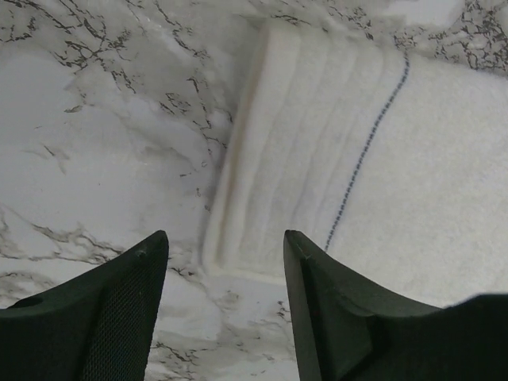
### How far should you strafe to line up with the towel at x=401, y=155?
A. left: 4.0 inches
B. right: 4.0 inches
B

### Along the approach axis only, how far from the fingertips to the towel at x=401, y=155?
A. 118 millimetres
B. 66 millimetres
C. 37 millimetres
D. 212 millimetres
B

